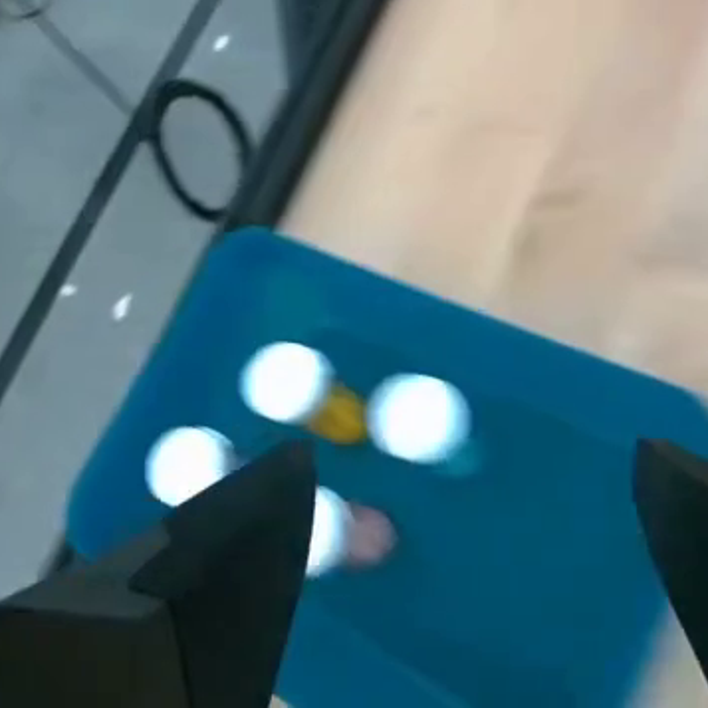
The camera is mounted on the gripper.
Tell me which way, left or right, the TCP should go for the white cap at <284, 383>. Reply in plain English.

Aligning the TCP with the white cap at <284, 383> requires a shift to the left.

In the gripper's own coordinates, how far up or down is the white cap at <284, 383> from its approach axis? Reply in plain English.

The TCP, moving up or down in the gripper frame to center on the white cap at <284, 383>, needs to go 23 mm down.

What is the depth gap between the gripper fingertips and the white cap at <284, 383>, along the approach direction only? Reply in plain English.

Depth-wise, along the approach, the white cap at <284, 383> lies in front of the fingers by 94 mm.

